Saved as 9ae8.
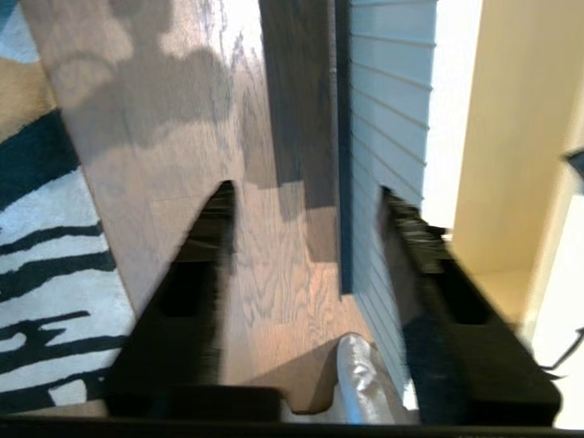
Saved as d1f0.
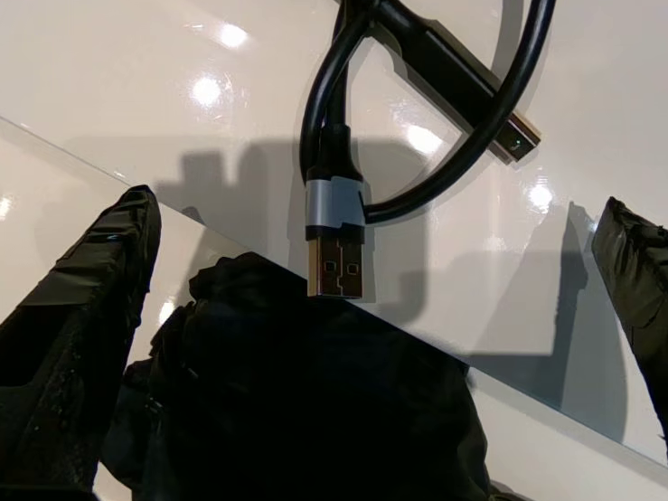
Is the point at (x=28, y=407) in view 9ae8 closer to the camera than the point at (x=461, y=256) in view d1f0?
Nope.
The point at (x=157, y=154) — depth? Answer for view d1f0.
132 mm.
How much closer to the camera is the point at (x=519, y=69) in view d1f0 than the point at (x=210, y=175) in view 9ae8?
529 mm.
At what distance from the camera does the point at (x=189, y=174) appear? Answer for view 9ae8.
638 mm.
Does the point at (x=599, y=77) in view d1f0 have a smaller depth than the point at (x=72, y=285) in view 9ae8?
Yep.
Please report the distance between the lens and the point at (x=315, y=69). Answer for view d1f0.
131 mm.
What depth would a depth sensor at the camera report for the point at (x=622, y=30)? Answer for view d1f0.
130 mm.
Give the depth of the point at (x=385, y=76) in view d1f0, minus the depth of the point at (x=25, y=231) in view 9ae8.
-492 mm.
